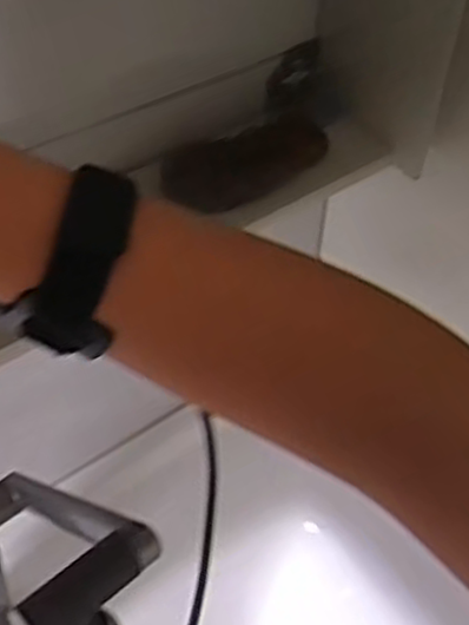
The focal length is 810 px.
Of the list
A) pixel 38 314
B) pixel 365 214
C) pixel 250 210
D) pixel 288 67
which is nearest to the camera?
pixel 38 314

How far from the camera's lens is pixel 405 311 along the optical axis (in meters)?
0.32

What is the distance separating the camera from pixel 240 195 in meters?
0.54

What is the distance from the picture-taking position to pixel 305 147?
556 mm

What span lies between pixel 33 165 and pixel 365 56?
14.09 inches

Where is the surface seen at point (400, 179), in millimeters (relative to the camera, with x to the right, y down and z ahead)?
(126, -102, 606)

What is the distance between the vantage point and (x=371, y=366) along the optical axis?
303 mm

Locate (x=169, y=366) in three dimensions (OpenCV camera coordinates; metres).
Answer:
(-0.024, 0.018, 0.304)

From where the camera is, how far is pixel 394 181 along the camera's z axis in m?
0.61

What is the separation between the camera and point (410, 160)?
0.59 meters

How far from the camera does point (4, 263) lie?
282 millimetres

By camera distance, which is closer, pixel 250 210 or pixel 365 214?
pixel 250 210

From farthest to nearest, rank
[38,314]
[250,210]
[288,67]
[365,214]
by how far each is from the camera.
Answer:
[365,214]
[288,67]
[250,210]
[38,314]

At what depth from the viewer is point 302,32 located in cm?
59.7

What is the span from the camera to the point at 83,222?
28.3cm

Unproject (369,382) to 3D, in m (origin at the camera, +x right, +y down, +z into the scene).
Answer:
(0.049, 0.024, 0.301)

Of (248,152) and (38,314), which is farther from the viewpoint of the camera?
(248,152)

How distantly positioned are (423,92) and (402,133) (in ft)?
0.13

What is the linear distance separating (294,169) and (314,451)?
11.01 inches

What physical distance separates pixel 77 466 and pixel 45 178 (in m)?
0.56

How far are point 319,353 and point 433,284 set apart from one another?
0.37 meters

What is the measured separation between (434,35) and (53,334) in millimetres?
359
